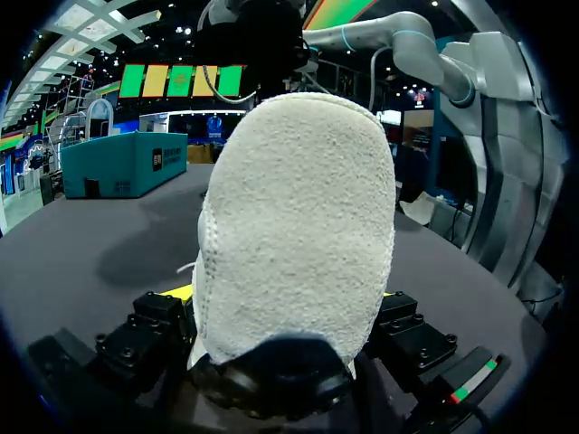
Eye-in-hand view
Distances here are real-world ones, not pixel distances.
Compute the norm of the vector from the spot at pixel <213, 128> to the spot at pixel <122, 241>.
Roughly 5.32 m.
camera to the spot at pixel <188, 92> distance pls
Roughly 4.18 m.
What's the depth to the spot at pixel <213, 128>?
Roughly 4.61 m.
